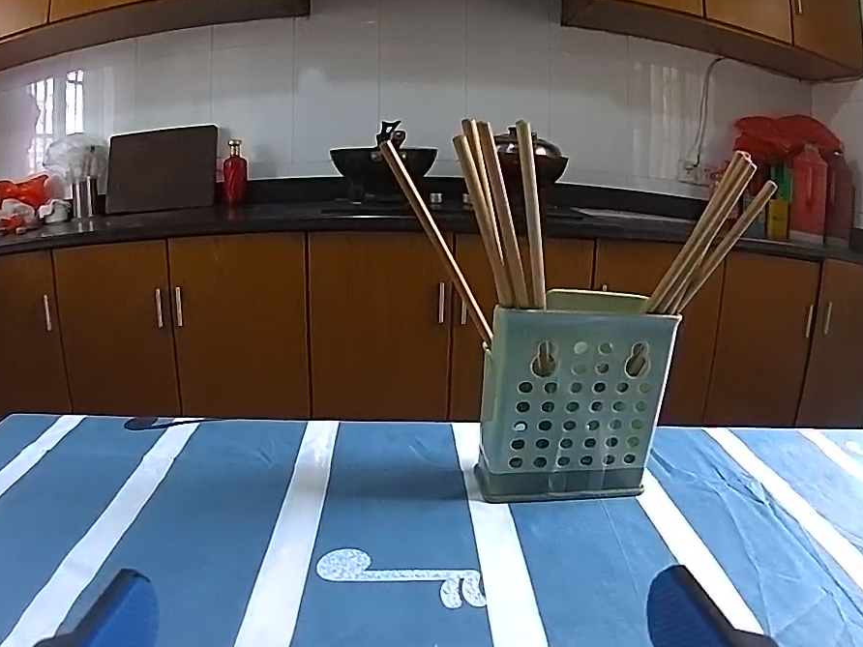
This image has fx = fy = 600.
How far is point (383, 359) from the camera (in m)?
1.561
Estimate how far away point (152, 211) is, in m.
1.822
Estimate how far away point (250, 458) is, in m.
0.472
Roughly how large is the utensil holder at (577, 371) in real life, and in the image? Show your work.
True size ≈ 15.1 cm
Edge pixels: (570, 497), (585, 291)
Apparent size = √((585 - 570)² + (497 - 291)²) = 207 px
